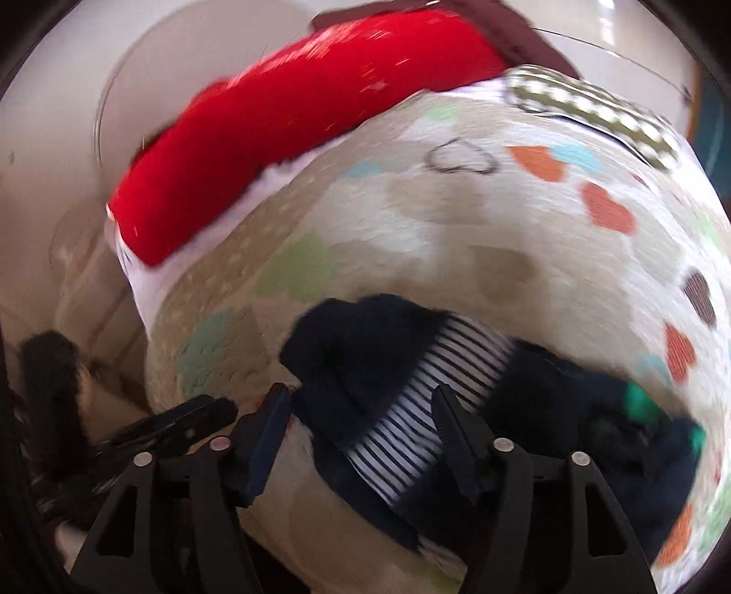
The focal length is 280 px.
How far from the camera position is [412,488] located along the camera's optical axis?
0.125 m

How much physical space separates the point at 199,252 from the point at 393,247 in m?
0.266

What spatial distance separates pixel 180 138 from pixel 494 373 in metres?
0.456

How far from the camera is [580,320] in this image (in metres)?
0.171

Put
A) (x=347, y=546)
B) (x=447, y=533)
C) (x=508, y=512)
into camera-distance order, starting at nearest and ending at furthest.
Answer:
1. (x=508, y=512)
2. (x=447, y=533)
3. (x=347, y=546)

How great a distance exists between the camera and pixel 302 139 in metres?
0.397

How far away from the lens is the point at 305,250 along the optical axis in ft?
0.918

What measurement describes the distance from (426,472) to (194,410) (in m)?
0.147

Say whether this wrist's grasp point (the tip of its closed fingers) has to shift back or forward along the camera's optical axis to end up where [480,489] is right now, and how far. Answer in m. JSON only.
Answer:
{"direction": "back", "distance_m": 0.070}

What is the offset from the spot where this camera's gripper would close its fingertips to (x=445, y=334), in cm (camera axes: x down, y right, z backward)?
(-2.5, 4.7, -2.4)

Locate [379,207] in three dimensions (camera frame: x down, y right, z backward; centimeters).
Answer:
(-11.6, 2.2, -28.9)

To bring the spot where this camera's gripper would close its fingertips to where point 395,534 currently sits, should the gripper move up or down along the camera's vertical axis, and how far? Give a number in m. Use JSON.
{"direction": "down", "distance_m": 0.093}

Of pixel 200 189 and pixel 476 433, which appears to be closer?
pixel 476 433

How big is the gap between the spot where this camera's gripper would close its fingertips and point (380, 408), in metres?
0.025

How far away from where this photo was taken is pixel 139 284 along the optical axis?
14.03 inches

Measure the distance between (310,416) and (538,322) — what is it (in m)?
0.175

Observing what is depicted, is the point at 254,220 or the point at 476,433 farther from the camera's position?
the point at 254,220

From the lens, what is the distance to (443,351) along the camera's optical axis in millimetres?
149

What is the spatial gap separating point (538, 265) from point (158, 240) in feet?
1.567

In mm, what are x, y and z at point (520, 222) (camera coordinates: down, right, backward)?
(-91, 159, -235)

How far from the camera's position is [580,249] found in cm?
20.1

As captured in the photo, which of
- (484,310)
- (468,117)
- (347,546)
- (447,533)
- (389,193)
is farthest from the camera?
(468,117)

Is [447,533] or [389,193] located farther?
[389,193]

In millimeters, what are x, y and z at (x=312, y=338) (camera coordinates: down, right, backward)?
(16, -30, -176)

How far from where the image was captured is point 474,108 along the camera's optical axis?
0.405 m

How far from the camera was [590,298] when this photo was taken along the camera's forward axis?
0.176 m

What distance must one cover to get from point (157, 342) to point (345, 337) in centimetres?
25.2
